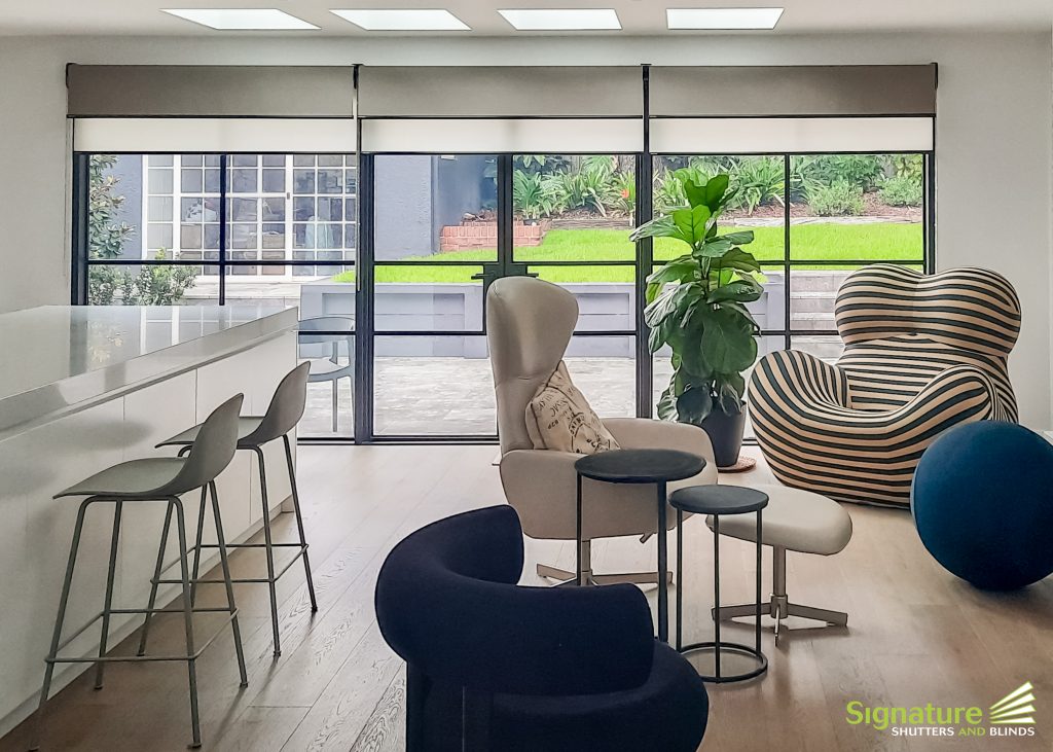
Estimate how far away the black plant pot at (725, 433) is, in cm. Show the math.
Endpoints: (718, 405), (718, 468)
Actual size ≈ 35.8 cm
Size in pixels = 468 - 405 = 63 px
Focal length ≈ 1120 px
Distance = focal length * actual size / size in pixels = 1120 * 35.8 / 63 = 636.4 cm
